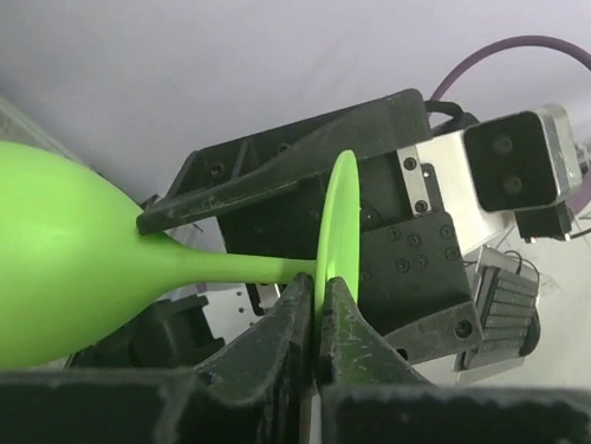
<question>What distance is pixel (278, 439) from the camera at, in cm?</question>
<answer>5.5</answer>
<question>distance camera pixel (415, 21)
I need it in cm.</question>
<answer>58.1</answer>
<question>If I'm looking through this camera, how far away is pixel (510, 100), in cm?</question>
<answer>62.8</answer>
